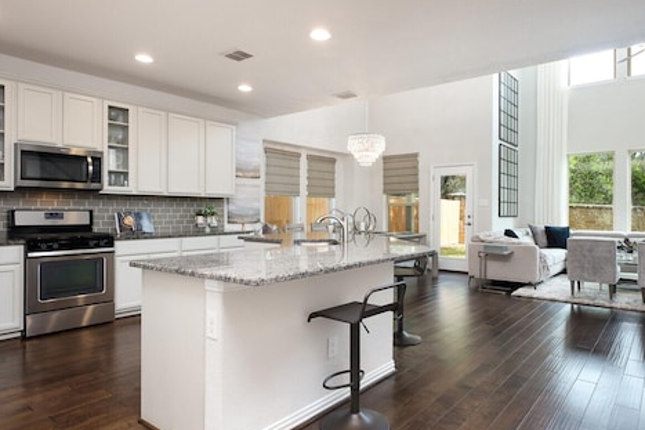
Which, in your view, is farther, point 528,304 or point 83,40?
point 528,304

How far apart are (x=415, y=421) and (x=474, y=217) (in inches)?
229

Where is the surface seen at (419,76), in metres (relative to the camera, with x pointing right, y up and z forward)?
(1.04, 1.47, 4.60)

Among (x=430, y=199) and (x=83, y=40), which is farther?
(x=430, y=199)

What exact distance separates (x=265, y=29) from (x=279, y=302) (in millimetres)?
2253

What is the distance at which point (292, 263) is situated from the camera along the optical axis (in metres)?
2.31

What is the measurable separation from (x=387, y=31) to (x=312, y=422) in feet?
9.38

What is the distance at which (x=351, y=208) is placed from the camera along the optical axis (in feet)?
29.0

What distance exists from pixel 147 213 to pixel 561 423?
470 cm

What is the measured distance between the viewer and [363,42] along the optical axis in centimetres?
368

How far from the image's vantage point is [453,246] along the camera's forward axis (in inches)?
314

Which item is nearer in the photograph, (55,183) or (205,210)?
(55,183)

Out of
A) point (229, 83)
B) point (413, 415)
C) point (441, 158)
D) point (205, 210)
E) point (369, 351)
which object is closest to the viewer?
point (413, 415)

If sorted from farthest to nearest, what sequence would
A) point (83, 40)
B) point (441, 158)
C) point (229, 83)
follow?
point (441, 158), point (229, 83), point (83, 40)

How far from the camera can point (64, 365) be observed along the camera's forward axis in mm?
3354

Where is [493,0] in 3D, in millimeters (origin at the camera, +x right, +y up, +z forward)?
(1165, 1451, 2897)

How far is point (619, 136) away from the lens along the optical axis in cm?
788

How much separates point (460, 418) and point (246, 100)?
14.9ft

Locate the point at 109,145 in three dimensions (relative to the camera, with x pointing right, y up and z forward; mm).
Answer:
(-2280, 745, 4838)

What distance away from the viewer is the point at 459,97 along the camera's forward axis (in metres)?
7.95

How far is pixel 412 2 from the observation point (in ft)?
9.66

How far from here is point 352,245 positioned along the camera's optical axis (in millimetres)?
3372

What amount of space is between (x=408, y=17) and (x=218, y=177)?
11.1 feet
